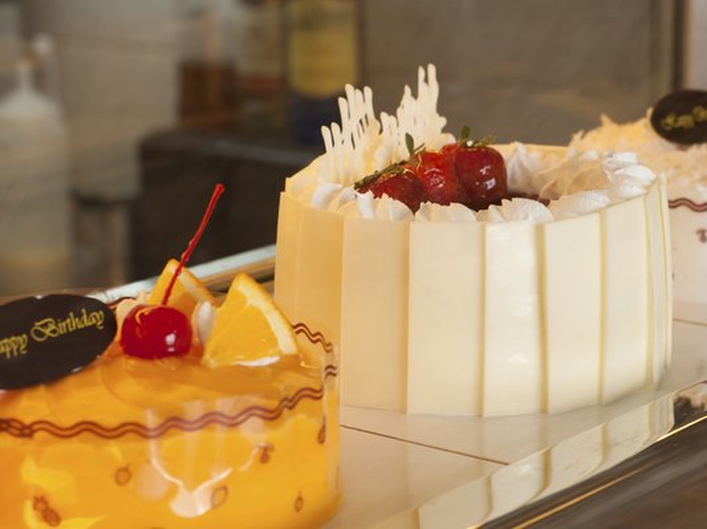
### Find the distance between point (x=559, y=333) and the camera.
Depth: 1068 mm.

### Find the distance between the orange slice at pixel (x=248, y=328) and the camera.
Depth: 946 mm.

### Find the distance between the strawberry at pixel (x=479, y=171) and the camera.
Depth: 1103 mm.

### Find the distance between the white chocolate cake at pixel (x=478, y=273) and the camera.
Depth: 1049 mm.

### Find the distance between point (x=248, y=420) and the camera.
Depth: 914 mm.

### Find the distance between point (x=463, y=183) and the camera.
Depth: 1102 mm.

